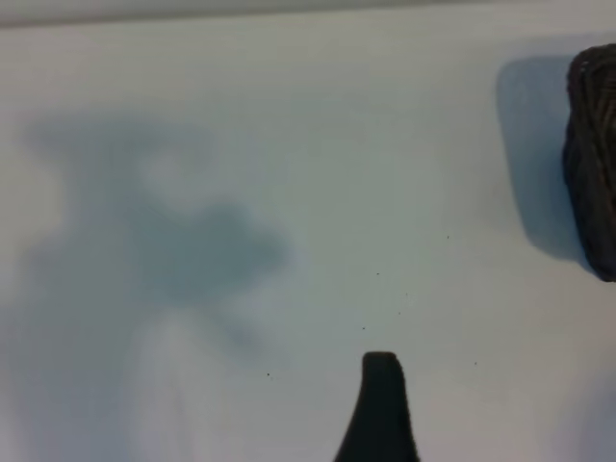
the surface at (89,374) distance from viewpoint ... 0.406 meters
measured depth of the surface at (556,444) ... 0.407 meters
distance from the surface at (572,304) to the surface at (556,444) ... 0.119 meters
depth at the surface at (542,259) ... 0.462 meters
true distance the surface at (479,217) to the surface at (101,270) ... 0.348 meters
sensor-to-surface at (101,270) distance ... 0.437 meters
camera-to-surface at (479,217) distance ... 0.473 meters
